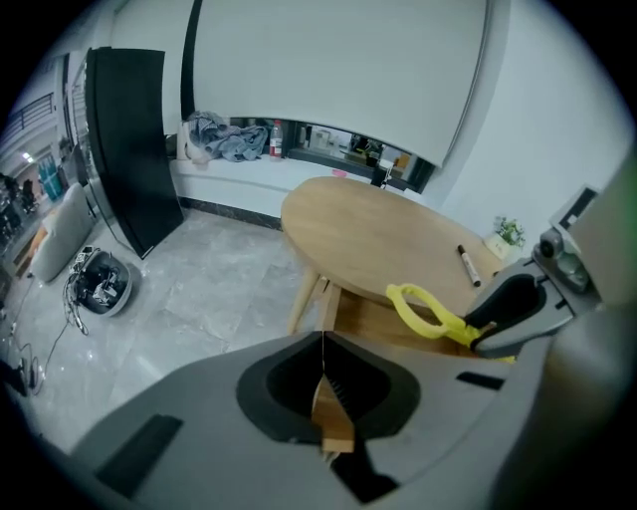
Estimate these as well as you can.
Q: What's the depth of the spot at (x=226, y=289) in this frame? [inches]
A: I'd estimate 23.3 in.
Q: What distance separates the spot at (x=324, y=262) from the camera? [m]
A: Maybe 0.198 m.
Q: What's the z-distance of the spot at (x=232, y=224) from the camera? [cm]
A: Looks like 89.5 cm.
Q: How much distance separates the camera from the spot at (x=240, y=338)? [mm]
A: Roughly 475 mm from the viewpoint.
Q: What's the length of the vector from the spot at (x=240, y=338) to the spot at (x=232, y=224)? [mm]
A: It comes to 720 mm.
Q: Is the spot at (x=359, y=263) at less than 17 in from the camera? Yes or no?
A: Yes.
